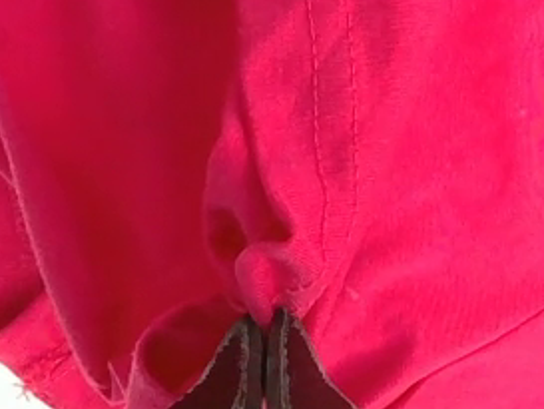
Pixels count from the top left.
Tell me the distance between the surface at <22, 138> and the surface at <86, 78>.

About 2.3cm.

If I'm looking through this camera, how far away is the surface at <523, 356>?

About 25.9cm.

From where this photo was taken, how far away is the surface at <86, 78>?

About 20.5cm.

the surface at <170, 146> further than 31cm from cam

No.

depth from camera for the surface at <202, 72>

About 20.8cm.

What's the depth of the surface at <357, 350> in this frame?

About 24.4cm.

